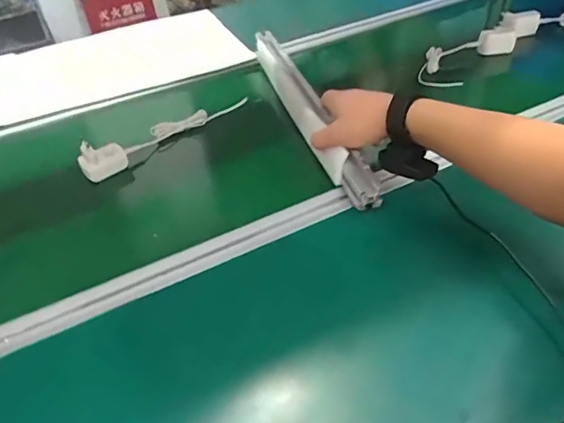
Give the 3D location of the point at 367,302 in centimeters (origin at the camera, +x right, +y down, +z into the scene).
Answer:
(8.9, 9.5, 49.9)

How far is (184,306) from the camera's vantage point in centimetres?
50.9

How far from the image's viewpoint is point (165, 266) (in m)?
0.53

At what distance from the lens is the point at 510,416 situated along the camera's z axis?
17.23 inches

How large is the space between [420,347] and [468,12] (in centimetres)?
96.0

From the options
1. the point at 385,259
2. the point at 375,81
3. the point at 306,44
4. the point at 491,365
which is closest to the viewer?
the point at 491,365

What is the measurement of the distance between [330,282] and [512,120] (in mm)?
246

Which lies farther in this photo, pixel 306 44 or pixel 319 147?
pixel 306 44

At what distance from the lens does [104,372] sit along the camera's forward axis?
0.47m

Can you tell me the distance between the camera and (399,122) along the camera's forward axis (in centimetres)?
53.9

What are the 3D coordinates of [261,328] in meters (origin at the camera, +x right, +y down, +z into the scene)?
(-0.022, 0.124, 0.508)

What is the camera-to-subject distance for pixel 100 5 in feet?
7.50

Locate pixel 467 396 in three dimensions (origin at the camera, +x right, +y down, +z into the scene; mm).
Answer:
(178, 178, 458)

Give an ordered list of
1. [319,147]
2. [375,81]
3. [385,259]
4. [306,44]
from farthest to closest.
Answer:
[375,81] → [306,44] → [319,147] → [385,259]

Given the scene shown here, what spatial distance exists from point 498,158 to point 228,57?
64.7 centimetres

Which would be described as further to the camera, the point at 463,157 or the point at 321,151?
the point at 321,151

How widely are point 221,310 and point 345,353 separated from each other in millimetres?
138

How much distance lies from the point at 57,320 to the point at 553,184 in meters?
0.50

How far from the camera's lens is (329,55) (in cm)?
175.3

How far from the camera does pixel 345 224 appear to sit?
0.54 metres

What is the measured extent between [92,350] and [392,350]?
30.3 cm

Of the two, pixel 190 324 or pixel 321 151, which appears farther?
pixel 321 151

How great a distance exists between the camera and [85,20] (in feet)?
7.58
